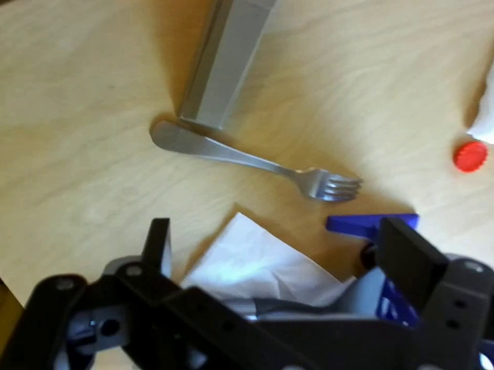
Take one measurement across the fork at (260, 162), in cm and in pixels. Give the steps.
True span: about 20.8 cm
Edges: (153, 126), (357, 195)
Span in the image = sqrt((357 - 153)^2 + (195 - 126)^2) = 215 px
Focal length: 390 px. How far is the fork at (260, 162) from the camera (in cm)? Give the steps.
Depth = focal length * true span / span in the image = 390 * 20.8 / 215 = 37.7 cm
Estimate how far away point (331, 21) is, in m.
0.318
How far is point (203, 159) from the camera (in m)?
0.352
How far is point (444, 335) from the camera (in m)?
0.082
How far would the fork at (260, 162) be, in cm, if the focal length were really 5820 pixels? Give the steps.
Depth = focal length * true span / span in the image = 5820 * 20.8 / 215 = 563.1 cm
